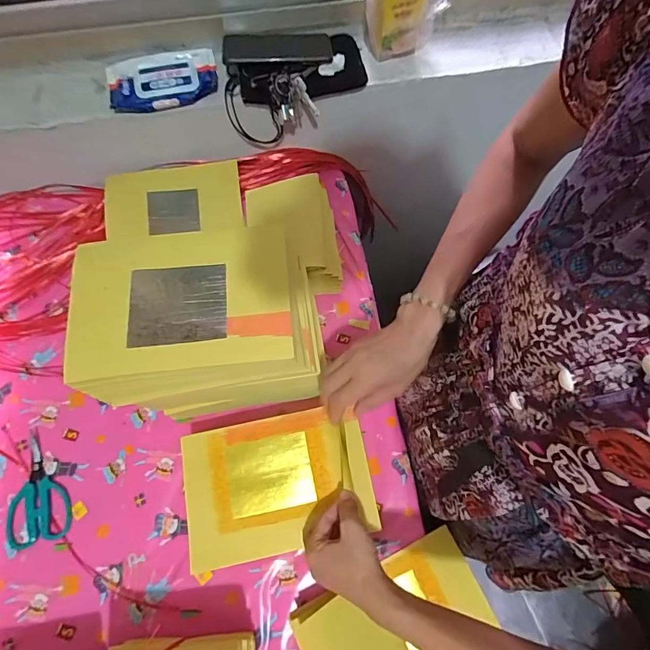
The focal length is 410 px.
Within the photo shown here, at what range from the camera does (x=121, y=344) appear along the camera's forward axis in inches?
16.60

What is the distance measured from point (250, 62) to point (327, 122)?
0.485 feet

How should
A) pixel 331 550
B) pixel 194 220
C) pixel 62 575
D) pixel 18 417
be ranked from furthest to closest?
1. pixel 194 220
2. pixel 18 417
3. pixel 62 575
4. pixel 331 550

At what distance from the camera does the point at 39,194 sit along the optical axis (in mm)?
764

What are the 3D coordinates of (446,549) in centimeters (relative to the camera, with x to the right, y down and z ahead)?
(15.9, 29.3, 52.8)

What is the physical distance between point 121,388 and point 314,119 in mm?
528

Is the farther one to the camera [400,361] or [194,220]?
[194,220]

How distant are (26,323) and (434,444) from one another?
0.67 meters

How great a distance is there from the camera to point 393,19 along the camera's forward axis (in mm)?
618

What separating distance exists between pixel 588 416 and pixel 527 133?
0.27m

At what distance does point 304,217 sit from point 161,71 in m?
0.35

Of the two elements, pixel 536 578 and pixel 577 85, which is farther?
pixel 536 578

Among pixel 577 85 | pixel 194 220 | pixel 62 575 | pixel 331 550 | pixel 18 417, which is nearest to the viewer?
pixel 577 85

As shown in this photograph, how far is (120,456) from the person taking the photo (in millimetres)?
597

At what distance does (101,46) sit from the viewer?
0.67m

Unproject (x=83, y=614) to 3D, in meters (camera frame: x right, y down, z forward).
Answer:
(-0.309, 0.371, 0.522)

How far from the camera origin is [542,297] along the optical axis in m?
0.24

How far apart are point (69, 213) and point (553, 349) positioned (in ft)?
2.68

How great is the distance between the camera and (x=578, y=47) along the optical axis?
27.1 centimetres

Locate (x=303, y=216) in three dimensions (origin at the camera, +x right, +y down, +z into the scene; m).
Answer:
(-0.031, -0.155, 0.599)

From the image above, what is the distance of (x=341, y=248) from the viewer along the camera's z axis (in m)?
0.72

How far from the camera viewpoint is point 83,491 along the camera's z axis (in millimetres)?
579

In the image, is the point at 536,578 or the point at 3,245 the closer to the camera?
the point at 536,578
